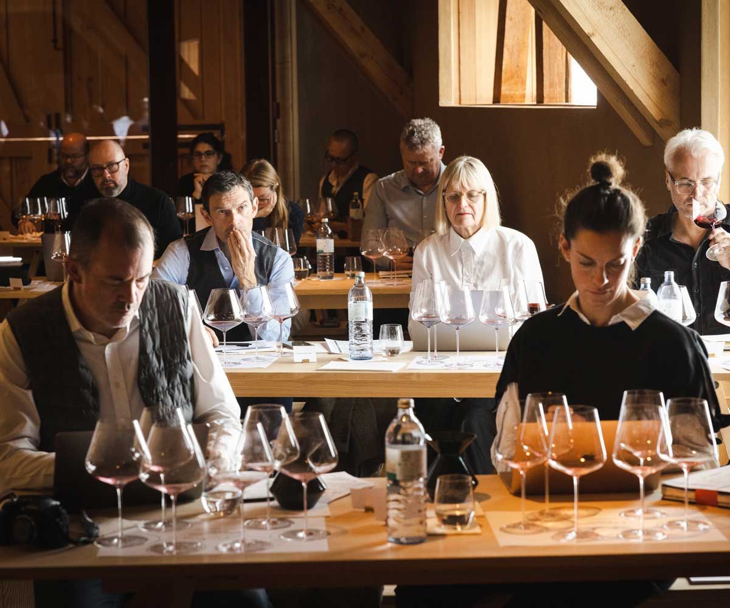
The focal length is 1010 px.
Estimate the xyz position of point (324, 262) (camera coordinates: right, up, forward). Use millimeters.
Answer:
(-232, 239, 5777)

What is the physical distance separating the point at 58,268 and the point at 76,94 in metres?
5.24

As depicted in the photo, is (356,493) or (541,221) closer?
(356,493)

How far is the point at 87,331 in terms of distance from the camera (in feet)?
7.41

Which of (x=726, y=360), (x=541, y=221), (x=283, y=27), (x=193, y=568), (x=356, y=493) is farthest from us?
(x=283, y=27)

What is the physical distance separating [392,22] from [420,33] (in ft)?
6.93

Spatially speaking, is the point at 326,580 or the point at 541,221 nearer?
the point at 326,580

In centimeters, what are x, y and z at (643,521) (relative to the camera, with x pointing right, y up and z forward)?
(48, -37, 173)

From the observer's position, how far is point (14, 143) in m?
10.4

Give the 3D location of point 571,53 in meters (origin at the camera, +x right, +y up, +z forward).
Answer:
(0.95, 1.15, 4.62)

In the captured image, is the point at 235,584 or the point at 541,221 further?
the point at 541,221

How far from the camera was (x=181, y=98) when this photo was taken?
1027 cm

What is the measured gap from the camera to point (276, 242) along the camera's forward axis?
554 cm

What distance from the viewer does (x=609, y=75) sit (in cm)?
450

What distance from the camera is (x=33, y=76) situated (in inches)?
412

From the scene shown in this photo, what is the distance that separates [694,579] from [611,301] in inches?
37.7

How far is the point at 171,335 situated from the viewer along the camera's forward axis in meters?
2.35

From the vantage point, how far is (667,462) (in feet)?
5.63

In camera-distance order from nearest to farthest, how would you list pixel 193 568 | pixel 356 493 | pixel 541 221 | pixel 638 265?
1. pixel 193 568
2. pixel 356 493
3. pixel 638 265
4. pixel 541 221

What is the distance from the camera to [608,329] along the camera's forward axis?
227 cm

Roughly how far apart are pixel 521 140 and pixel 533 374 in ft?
13.7

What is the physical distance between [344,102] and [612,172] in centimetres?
872

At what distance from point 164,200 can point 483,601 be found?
4919 mm
